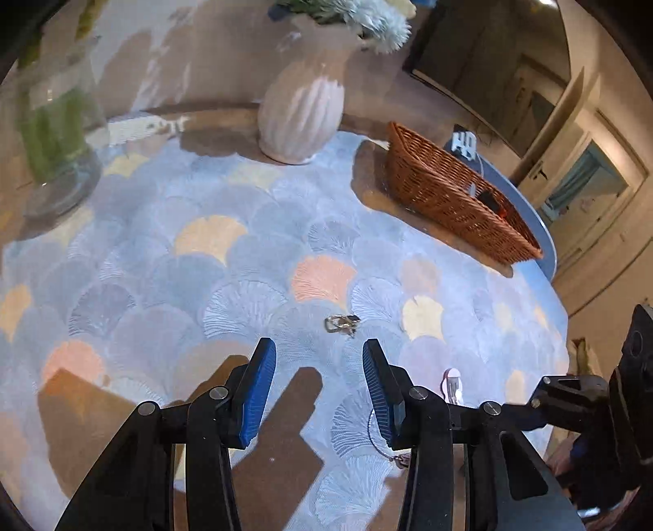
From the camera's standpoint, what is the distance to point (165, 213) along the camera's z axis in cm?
17.6

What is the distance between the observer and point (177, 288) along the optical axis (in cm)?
14.7

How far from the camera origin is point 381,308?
195 millimetres

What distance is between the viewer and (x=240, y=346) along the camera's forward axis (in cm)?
14.2

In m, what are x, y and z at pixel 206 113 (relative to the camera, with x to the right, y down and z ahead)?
(-0.145, -0.209, 0.243)

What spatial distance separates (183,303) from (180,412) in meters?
0.091

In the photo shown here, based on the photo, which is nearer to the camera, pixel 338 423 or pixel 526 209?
pixel 338 423

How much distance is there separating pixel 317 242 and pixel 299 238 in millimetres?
16

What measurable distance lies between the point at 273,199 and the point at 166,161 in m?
0.129

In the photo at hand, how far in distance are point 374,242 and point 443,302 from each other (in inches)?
3.52

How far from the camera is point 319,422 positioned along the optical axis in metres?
0.131

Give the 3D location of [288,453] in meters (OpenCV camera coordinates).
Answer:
(-0.018, 0.096, 0.115)

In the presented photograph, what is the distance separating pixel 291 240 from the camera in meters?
0.203

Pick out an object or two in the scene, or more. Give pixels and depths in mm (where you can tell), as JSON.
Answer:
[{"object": "clip", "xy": [452, 384], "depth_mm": 172}, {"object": "chain", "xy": [401, 461]}, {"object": "glass vase", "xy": [56, 135]}, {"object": "white ribbed vase", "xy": [302, 114], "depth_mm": 213}, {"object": "brown wicker basket", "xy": [456, 196], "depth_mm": 237}]

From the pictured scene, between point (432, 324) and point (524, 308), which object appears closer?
point (432, 324)

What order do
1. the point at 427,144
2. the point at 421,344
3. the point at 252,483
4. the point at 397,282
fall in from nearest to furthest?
the point at 252,483 → the point at 421,344 → the point at 397,282 → the point at 427,144

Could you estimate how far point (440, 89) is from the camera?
28.5 centimetres

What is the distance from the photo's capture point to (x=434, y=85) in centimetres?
27.5
